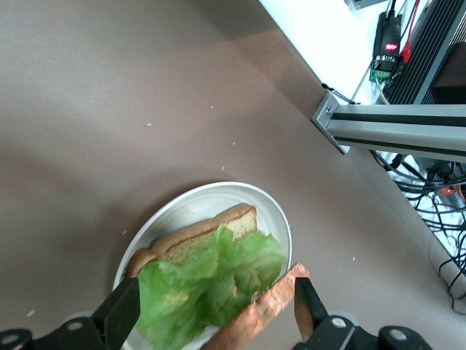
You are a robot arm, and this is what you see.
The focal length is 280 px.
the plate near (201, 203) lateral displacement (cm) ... left by 2.3
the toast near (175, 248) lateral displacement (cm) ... left by 4.2
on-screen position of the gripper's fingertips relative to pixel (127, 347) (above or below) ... above
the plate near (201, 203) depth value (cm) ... 27.8
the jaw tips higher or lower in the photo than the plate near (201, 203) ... lower
